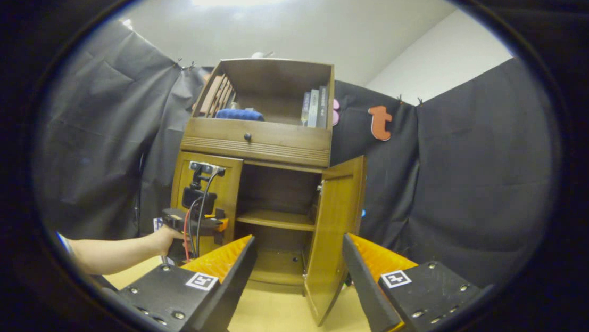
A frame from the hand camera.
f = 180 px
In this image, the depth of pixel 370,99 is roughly 796mm.
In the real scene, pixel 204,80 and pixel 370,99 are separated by 886mm, point to point.
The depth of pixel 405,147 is 732mm.
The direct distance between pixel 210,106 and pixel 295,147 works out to 382mm.
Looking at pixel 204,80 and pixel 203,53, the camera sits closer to pixel 204,80.
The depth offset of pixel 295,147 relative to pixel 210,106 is -109mm.
